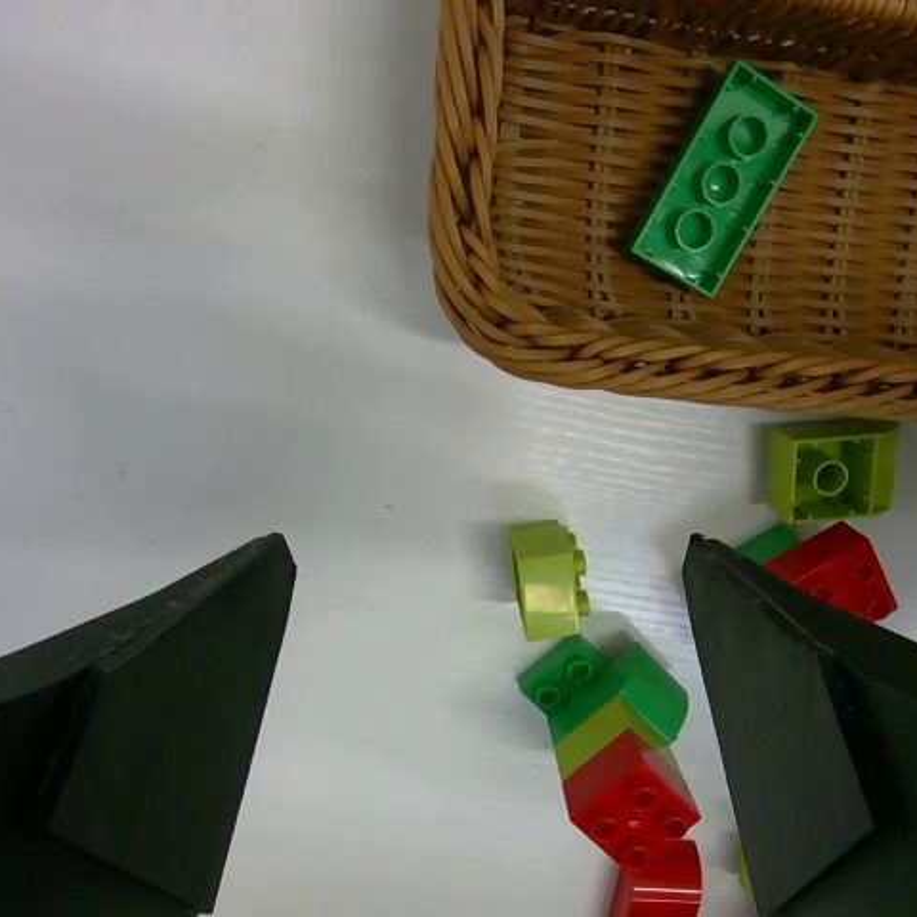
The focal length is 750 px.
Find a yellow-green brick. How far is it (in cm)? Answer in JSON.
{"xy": [616, 717], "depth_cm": 26.2}
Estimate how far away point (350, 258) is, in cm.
24.7
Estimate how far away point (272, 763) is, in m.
0.296
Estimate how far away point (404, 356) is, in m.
0.258
